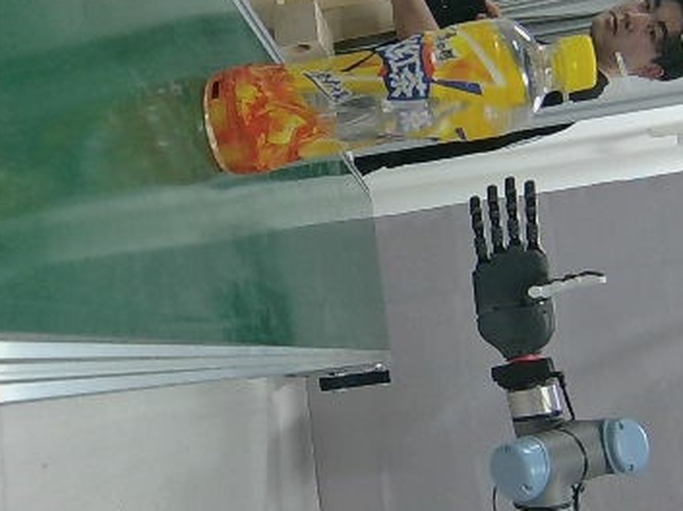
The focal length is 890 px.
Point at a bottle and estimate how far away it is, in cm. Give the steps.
Position in the image: (473, 80)
Opposite edges: (392, 43), (409, 139)
Apparent size = √((409 − 392)² + (139 − 43)²) = 97 px
True size ≈ 5.9 cm
Distance from the camera = focal length × true size / apparent size = 890 × 5.9 / 97 = 54.1 cm
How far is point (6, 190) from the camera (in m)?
0.272
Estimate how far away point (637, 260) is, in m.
1.640
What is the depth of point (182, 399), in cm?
104.0
